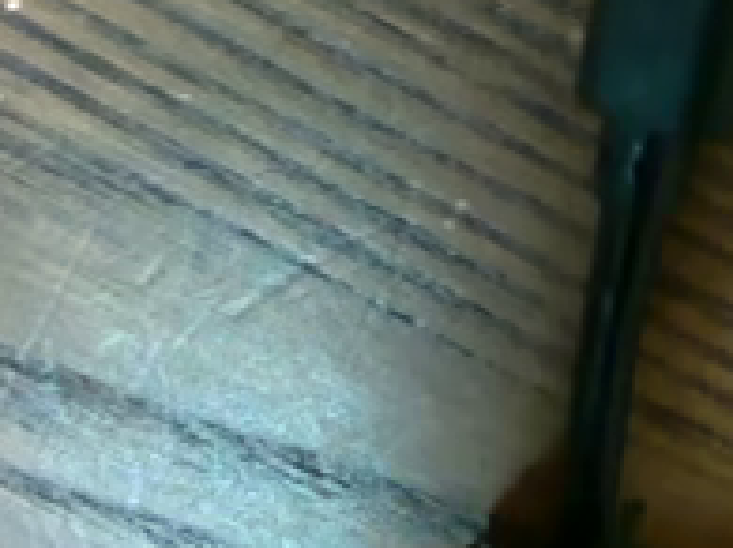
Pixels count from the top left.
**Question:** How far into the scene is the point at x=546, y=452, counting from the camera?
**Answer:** 9.7 centimetres.

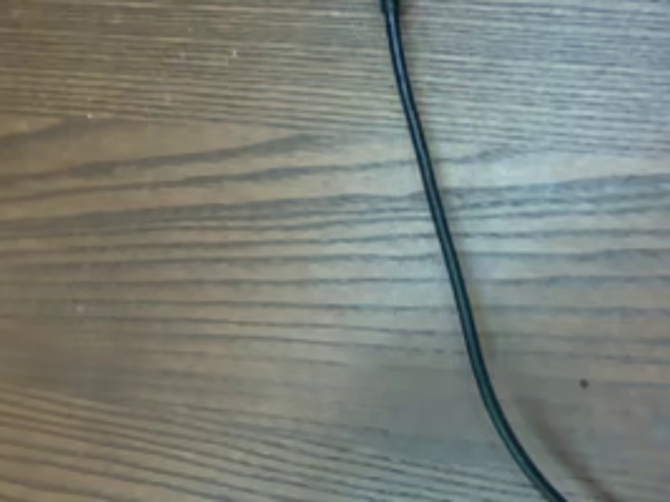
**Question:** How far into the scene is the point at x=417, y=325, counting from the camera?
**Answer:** 31.6 centimetres.

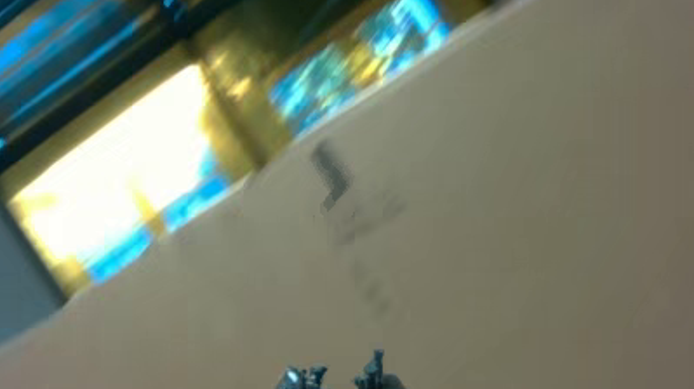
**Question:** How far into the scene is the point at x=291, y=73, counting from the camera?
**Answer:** 271.4 centimetres.

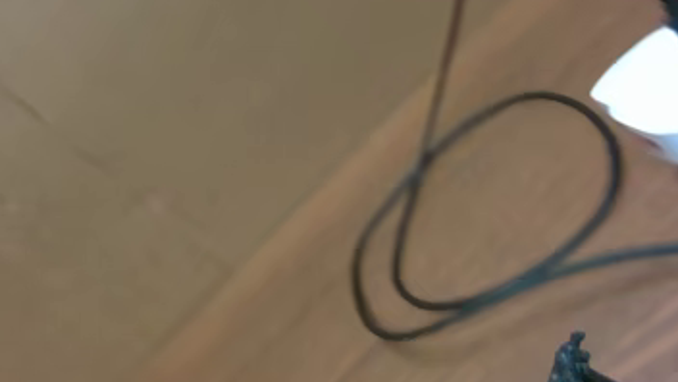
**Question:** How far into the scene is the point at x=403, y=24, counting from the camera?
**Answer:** 60.9 centimetres.

